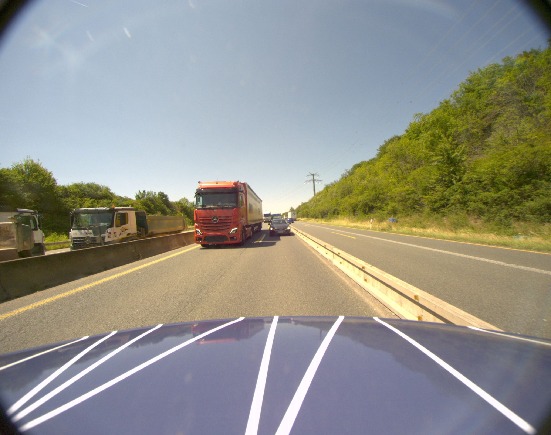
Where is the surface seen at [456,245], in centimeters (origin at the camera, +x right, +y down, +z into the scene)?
(854, 123, 916)

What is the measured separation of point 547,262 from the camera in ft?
19.0

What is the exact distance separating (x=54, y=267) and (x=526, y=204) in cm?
1981

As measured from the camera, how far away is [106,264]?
681cm

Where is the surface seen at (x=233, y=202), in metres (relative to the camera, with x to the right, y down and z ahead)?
(-2.52, -1.00, 11.32)

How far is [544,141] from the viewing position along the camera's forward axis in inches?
438

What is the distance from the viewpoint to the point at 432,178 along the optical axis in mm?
15979

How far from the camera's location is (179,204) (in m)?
65.6

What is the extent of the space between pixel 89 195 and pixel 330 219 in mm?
48930

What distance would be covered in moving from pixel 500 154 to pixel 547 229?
21.0 ft

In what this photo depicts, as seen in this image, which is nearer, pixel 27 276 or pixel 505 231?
pixel 27 276

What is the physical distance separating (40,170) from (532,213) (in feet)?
164

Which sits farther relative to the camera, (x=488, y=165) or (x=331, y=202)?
(x=331, y=202)

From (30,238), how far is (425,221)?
78.8 ft

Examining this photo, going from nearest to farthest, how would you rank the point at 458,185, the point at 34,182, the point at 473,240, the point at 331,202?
the point at 473,240, the point at 458,185, the point at 34,182, the point at 331,202

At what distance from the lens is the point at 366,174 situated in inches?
1500

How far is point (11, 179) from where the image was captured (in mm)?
24018

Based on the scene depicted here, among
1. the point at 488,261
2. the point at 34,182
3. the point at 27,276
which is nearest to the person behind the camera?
the point at 27,276

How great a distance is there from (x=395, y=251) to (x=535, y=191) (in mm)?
9377

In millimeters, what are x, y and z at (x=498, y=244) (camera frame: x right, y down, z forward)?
(9761, 1106, 8518)

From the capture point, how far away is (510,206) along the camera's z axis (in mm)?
10633

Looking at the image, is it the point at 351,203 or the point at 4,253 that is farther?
the point at 351,203

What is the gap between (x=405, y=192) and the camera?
2000 centimetres
